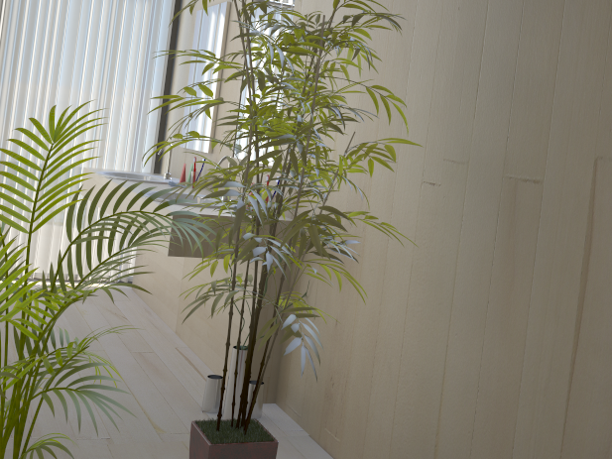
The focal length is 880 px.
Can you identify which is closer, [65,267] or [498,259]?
[498,259]

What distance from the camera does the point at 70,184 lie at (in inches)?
89.0

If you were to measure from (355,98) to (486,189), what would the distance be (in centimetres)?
99

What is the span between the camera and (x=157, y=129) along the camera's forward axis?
597cm

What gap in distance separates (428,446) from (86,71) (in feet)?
13.1

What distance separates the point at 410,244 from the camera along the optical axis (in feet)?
9.37

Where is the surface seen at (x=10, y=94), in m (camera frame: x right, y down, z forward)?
(-1.85, -0.86, 5.65)

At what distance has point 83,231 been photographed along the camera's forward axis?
232 cm

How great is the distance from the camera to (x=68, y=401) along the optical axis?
3.62 meters

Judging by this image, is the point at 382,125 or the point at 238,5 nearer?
the point at 382,125

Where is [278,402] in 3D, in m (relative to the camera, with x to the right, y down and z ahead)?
(-0.11, 0.72, 3.82)

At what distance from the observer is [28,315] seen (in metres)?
2.43

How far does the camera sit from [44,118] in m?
5.73

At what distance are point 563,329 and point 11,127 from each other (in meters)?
4.40

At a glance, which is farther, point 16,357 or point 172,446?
point 16,357

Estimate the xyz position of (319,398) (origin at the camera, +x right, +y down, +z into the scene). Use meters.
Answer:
(0.06, 0.63, 3.43)

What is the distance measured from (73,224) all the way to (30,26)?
1.30 meters

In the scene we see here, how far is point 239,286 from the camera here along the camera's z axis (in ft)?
8.27

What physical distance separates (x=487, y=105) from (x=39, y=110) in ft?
13.0

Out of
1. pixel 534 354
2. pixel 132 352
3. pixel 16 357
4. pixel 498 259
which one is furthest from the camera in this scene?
pixel 132 352

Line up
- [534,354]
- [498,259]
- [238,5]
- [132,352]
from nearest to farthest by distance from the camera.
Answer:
[534,354], [498,259], [132,352], [238,5]

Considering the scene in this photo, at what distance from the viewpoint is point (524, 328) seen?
227 cm

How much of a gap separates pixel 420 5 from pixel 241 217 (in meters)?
1.15
